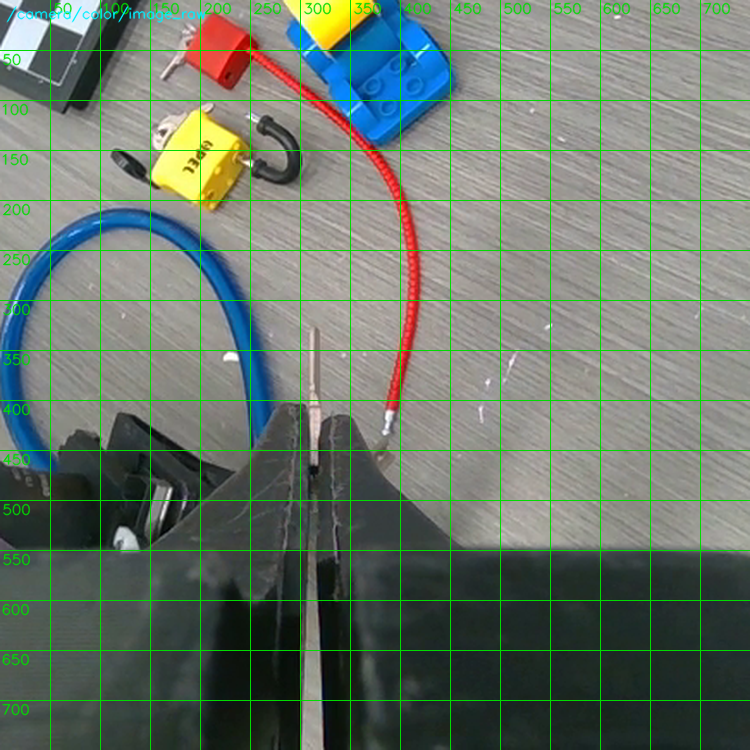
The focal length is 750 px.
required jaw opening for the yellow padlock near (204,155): 4.5 centimetres.
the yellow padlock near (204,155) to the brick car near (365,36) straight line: 10.9 centimetres.
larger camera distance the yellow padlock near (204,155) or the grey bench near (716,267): The yellow padlock.
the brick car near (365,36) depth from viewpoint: 36.9 centimetres.
